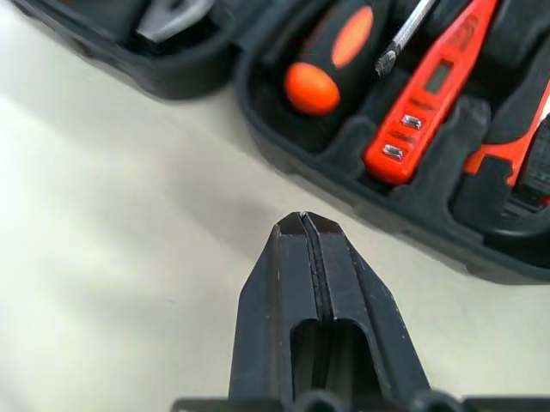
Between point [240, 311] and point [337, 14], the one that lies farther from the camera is point [337, 14].
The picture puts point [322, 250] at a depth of 7.3 centimetres.
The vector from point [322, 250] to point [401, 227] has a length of 5.3 centimetres.
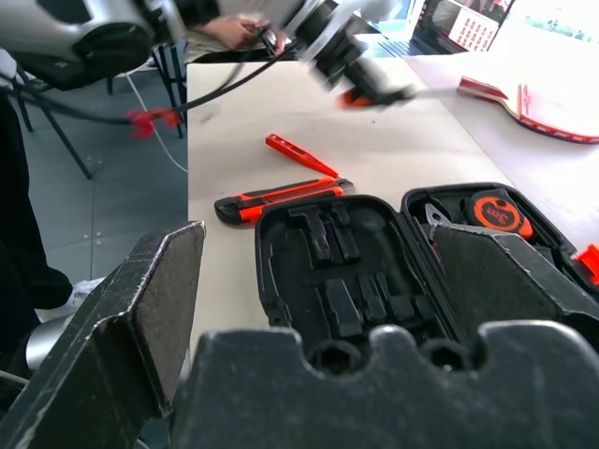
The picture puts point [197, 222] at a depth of 9.7 centimetres.
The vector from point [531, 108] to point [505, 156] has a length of 10.2 centimetres.
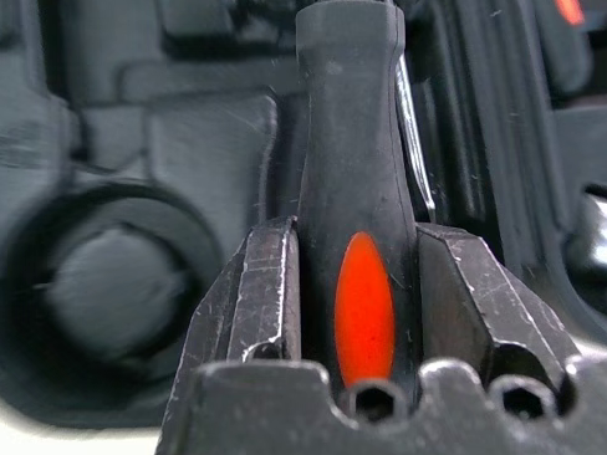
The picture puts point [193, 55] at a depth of 14.6 centimetres.
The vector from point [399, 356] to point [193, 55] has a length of 10.8 centimetres.
